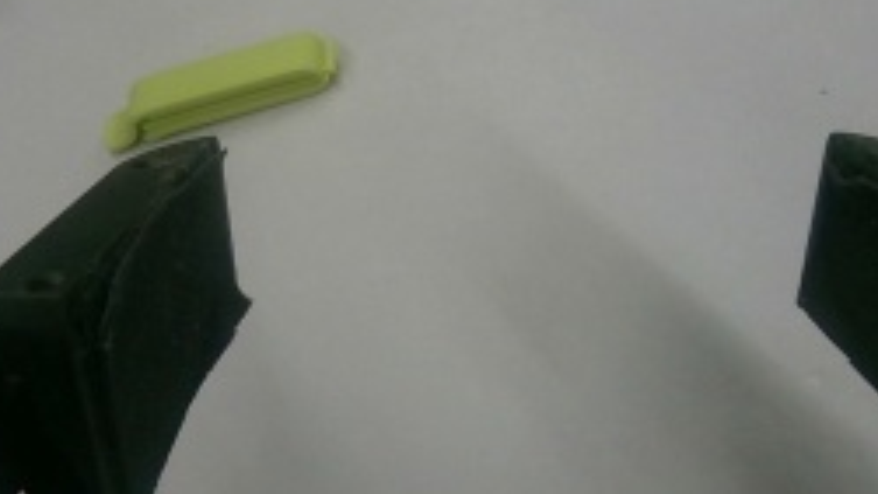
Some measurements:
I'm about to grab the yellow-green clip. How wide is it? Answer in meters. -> ~0.015 meters
